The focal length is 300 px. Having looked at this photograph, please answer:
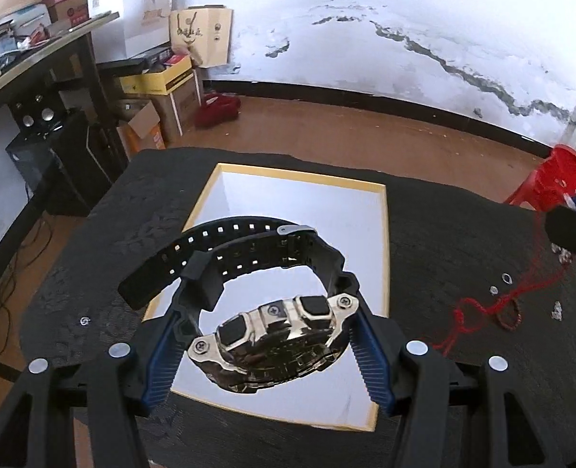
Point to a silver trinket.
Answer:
[557,310]

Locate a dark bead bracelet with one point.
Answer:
(508,317)

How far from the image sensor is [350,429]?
22.0 cm

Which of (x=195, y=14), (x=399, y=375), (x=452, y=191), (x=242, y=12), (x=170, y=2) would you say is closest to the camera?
(x=399, y=375)

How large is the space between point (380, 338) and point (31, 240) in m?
1.475

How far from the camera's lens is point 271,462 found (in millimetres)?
271

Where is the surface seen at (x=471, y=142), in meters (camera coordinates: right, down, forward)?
(1.116, -0.521, 1.457)

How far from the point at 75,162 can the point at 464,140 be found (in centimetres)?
196.8

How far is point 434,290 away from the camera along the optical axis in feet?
1.361

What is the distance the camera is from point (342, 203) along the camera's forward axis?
16.87 inches

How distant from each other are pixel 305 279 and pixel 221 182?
187 mm

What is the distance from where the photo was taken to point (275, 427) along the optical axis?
300 millimetres

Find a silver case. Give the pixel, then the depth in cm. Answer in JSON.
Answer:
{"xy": [278, 341], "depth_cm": 8.2}

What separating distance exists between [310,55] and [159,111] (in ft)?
2.823

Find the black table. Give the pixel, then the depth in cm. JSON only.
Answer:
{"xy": [440, 257], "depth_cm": 45.1}

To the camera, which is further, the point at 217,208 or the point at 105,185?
the point at 105,185

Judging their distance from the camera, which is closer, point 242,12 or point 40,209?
point 40,209

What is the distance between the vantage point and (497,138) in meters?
1.465

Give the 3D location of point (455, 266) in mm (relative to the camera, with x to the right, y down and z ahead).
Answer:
(283, 58, 440)

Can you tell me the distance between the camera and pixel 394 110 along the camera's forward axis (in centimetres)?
153.9

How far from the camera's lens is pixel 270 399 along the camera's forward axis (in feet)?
1.049
